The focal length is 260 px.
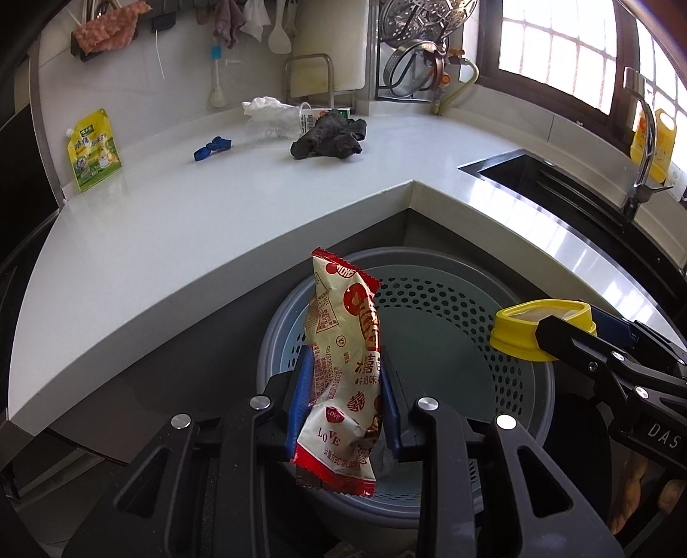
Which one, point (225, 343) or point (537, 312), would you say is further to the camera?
point (225, 343)

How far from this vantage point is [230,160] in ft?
1.06

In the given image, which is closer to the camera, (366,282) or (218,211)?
(366,282)

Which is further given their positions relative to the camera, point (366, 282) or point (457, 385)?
point (457, 385)

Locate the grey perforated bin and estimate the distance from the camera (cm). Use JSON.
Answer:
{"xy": [507, 378], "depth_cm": 24.1}

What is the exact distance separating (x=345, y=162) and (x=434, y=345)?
27.9 cm

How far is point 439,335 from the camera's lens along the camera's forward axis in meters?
0.34

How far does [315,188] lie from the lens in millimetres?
245

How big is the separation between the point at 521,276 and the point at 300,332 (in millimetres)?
234

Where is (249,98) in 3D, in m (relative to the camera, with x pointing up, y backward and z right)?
(0.525, -0.560, -0.262)

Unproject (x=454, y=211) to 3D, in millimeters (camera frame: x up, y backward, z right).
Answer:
(79, -250, 117)

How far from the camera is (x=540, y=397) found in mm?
172

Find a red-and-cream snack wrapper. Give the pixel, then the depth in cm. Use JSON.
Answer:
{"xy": [344, 369], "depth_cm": 11.4}

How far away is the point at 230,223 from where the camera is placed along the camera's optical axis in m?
0.20

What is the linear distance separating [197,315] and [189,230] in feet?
0.26

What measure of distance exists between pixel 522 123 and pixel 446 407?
822 millimetres

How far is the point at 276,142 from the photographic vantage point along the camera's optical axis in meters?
0.37

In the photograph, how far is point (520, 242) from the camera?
206 mm

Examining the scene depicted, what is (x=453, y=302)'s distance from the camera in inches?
11.86
